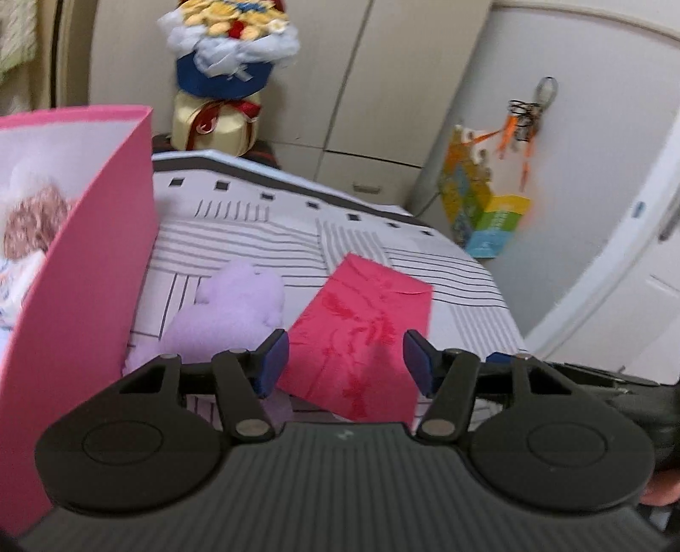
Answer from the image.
### From this vantage point, how far off is the point at (141, 451)? Give it in centimetres.
4.4 cm.

### For the log: distance between the lilac plush toy at (229, 314) and the flat red paper envelope at (361, 327)? Give it in centimetres.
It comes to 8.8 cm.

### Estimate the camera's range to the lilac plush toy at (229, 314). Give it in centimetres.
I'd say 17.8 cm.

### Would you say the striped bedspread at (254, 237) lies more than 20 cm from where the camera is? Yes or no?
Yes.

### Given 35 cm, is the point at (234, 283) nearer the camera than that? Yes or no?
Yes.

### Does the flat red paper envelope at (361, 327) sit beyond the 10 cm mark from the camera? Yes or no?
Yes.

### Estimate how far from the lens the pink cardboard box at (85, 271) is. Give it in centimetres.
It's about 10.3 cm away.

